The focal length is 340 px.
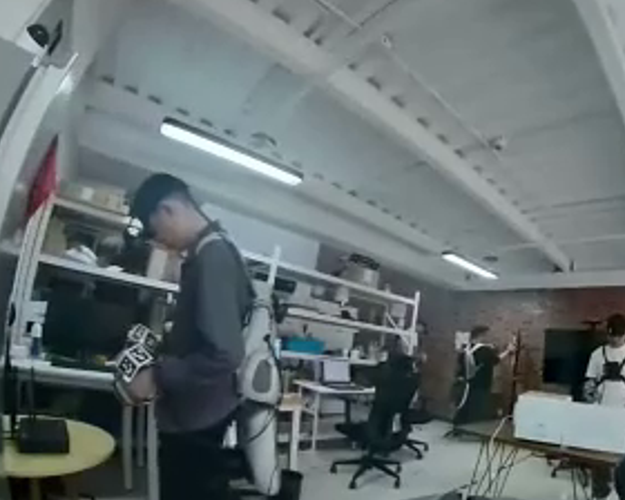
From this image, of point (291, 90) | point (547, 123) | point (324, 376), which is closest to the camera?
point (547, 123)

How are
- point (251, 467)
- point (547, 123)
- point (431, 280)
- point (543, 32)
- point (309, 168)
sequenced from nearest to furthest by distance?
point (251, 467) < point (543, 32) < point (547, 123) < point (309, 168) < point (431, 280)

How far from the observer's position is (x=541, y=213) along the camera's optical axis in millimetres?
3142

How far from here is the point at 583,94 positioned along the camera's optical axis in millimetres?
1673

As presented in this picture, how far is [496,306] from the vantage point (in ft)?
15.889

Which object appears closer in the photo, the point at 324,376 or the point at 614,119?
the point at 614,119

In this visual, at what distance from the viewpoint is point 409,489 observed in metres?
2.316

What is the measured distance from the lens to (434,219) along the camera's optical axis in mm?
4248

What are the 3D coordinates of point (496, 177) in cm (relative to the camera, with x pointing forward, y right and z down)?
(290.0, 164.9, -76.2)

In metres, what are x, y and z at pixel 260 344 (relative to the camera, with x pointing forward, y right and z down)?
(1.242, -0.196, 0.325)

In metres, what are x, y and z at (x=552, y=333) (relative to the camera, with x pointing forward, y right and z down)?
(3.327, 2.870, 0.970)

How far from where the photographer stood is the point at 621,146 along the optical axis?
72.45 inches

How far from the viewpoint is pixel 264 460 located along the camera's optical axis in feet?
4.003

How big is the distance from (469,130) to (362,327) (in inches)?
95.56

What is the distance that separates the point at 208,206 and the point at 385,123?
270.3cm

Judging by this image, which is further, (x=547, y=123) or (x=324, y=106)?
(x=324, y=106)

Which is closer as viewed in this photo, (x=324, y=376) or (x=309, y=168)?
(x=324, y=376)

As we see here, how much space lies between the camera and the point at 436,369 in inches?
196.87

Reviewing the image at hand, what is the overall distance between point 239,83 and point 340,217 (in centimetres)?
222.6

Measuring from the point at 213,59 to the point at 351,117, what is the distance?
3.756 feet

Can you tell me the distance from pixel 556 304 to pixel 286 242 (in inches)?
156.94

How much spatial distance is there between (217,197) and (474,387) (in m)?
3.916

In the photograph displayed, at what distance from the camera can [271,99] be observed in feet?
9.625
